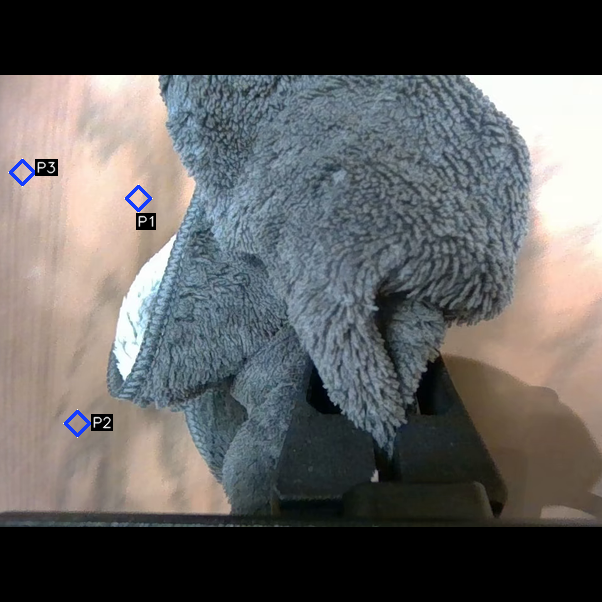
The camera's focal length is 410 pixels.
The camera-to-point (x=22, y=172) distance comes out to 21 cm.
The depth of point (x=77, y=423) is 24 cm.
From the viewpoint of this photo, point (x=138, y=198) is 19 cm away.
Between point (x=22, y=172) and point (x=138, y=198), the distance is 7 cm.
